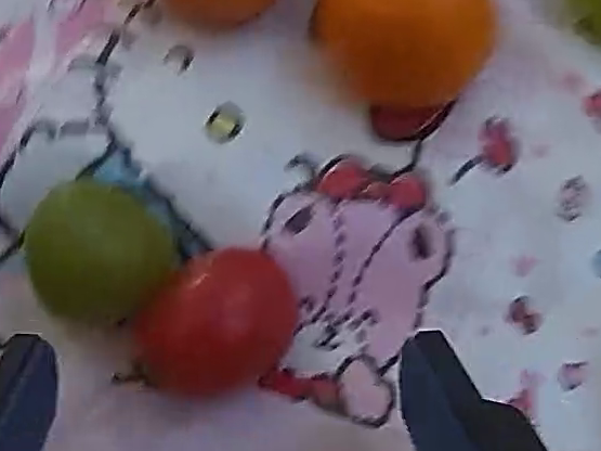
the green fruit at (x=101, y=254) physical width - 3.1 cm.
